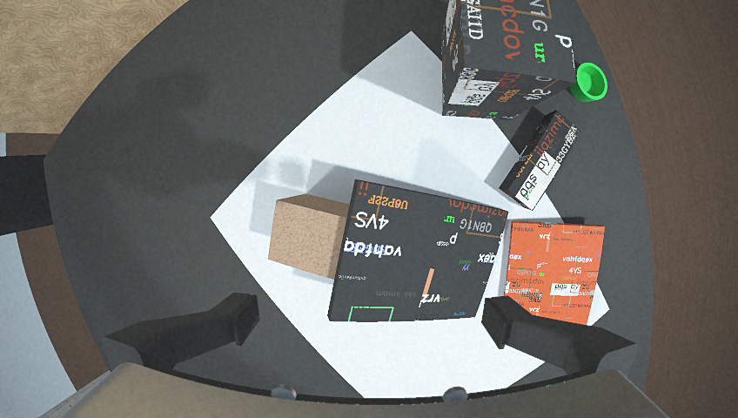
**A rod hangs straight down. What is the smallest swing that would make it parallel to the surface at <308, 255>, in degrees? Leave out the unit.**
90

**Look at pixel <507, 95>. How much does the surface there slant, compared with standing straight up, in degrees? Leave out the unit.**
0

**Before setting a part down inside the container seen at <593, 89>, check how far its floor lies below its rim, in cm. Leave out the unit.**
2

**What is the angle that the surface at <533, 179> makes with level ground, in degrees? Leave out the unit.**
0

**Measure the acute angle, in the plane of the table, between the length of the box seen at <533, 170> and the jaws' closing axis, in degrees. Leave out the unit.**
56

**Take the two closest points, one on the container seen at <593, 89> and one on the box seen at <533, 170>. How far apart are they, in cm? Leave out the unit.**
4

